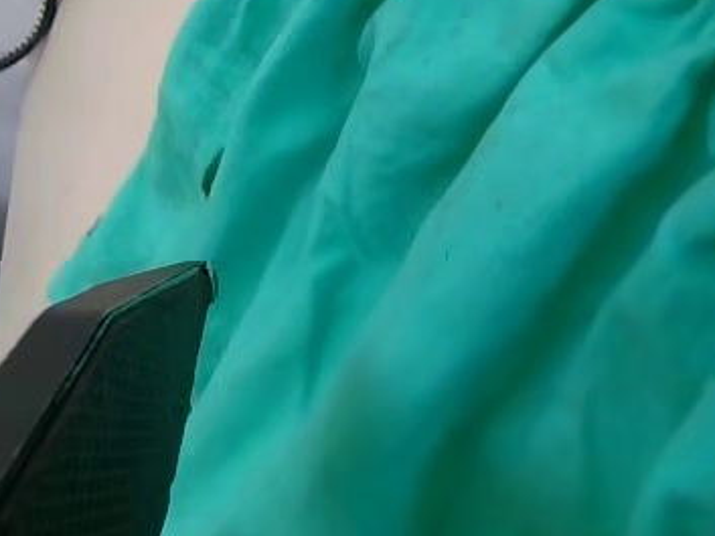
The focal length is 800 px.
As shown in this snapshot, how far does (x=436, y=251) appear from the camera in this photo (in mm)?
104

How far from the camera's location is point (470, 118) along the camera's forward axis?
0.353ft

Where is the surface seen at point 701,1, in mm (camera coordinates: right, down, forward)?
(35, -27, 76)

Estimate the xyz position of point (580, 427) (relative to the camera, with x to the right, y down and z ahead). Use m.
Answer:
(0.025, 0.018, 0.089)

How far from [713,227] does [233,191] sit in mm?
117

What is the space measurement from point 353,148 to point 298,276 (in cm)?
2.7

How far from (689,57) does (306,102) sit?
98 millimetres

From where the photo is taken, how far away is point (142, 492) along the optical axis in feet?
0.279

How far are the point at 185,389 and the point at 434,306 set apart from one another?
31mm

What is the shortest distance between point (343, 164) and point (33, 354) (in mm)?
71

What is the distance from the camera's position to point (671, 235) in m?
0.076

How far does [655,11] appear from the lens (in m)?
0.081

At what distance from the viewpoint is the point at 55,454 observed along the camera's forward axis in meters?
0.067

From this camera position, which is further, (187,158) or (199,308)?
(187,158)

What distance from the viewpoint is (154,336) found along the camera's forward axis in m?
0.086

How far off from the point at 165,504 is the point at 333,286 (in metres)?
0.053

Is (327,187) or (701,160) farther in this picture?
(327,187)

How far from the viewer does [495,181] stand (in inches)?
3.73

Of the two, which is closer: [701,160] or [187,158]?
[701,160]

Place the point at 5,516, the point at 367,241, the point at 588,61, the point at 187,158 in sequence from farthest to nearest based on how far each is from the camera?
the point at 187,158 > the point at 367,241 > the point at 588,61 > the point at 5,516

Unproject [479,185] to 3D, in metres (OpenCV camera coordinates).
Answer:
(0.015, -0.010, 0.098)

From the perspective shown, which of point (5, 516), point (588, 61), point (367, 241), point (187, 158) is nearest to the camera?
point (5, 516)

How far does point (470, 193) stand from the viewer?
99 mm
